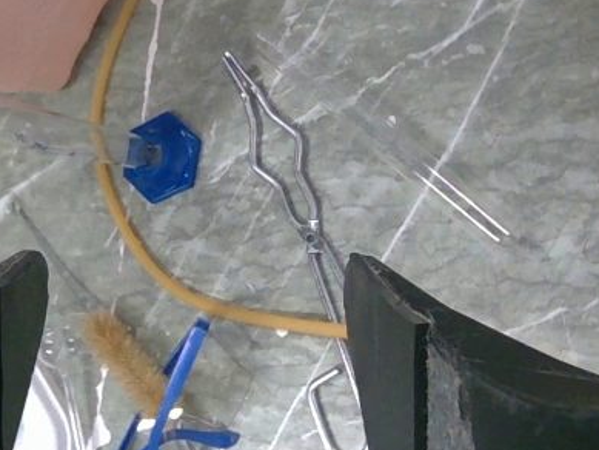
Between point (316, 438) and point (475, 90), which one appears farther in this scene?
point (316, 438)

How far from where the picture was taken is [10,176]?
462mm

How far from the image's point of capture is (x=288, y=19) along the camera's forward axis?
0.388 metres

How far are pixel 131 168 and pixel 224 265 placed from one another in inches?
3.28

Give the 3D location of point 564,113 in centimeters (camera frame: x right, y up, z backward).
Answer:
(12.5, 5.4, -33.4)

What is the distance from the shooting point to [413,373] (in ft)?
0.326

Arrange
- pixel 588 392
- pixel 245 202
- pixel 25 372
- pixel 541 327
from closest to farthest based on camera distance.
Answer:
1. pixel 588 392
2. pixel 25 372
3. pixel 541 327
4. pixel 245 202

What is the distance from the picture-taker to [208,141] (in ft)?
1.324

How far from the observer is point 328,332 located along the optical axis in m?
0.361

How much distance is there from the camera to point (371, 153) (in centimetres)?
36.7

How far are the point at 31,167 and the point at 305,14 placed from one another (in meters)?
0.222

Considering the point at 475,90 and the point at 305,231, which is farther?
the point at 305,231

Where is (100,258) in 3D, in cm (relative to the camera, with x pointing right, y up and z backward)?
(-13.1, -2.2, -43.0)

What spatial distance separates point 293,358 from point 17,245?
0.219 metres

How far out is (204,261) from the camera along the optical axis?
0.401m

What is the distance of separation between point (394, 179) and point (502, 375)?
28.4 cm

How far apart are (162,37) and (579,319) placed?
0.286 m

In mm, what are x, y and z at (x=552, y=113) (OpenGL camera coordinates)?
(120, 54, -336)

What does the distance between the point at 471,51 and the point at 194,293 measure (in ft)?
0.676

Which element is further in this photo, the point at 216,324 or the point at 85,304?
the point at 85,304

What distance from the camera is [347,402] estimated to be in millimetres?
367

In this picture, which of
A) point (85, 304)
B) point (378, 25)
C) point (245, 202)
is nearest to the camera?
point (378, 25)

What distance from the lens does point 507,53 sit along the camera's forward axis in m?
0.344
